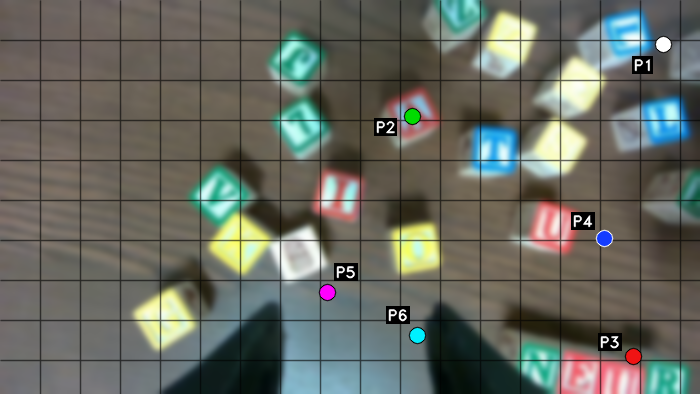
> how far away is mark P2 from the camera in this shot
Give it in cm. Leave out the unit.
24.4
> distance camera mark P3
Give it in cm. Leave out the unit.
26.1
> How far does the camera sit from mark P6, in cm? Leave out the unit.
26.7
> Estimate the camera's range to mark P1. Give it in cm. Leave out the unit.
29.0
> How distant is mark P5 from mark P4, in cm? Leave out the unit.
22.1
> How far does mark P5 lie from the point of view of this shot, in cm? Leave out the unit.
26.5
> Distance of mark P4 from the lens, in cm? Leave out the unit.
27.8
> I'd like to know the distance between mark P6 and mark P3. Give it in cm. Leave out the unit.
16.1
